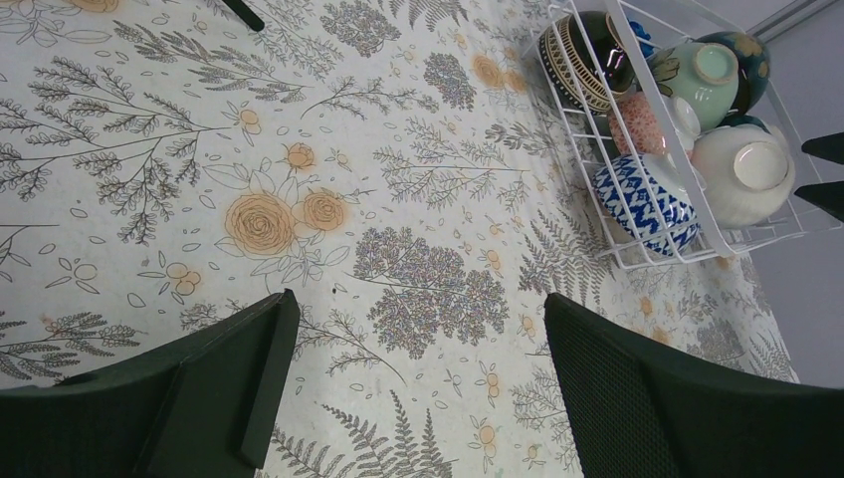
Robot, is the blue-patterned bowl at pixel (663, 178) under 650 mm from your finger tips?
Yes.
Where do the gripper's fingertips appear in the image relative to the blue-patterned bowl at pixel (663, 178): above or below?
Below.
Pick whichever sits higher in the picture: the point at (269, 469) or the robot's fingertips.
The robot's fingertips.
